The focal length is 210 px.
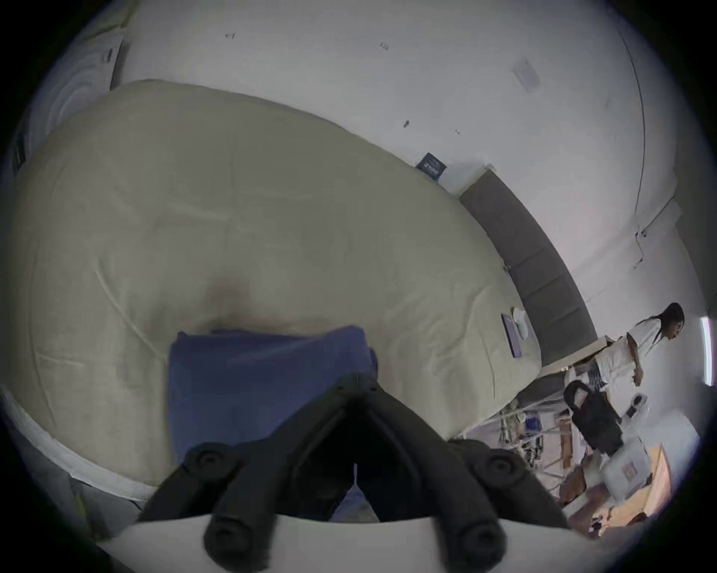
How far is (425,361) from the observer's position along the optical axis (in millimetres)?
327

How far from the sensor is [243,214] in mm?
261

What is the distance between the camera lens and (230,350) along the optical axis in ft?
0.528

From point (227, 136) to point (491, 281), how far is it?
93.4 cm

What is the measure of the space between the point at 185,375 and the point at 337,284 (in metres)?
0.220

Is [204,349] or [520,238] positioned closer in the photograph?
[204,349]

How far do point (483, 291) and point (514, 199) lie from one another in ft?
2.338

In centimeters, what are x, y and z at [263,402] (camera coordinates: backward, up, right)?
(-15.3, -9.9, -8.2)

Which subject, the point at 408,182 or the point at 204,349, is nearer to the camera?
the point at 204,349

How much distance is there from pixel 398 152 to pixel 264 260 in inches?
43.03

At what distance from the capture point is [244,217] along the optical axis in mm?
259

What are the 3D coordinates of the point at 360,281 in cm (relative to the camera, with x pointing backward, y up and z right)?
(-32.7, 1.0, 0.2)

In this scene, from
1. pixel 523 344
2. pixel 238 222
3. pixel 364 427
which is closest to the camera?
pixel 364 427

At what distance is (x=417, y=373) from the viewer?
306mm

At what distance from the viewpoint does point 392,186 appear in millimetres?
639

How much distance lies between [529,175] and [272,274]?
1.864 metres

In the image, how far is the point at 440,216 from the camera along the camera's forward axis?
2.460 ft

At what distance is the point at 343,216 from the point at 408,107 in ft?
2.937

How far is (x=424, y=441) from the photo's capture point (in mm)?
55

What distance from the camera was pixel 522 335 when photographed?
0.660 m

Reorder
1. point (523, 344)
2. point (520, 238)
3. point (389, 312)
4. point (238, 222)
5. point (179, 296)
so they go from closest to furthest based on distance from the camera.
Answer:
point (179, 296), point (238, 222), point (389, 312), point (523, 344), point (520, 238)

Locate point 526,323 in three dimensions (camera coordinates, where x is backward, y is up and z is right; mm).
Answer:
(-707, -153, 709)
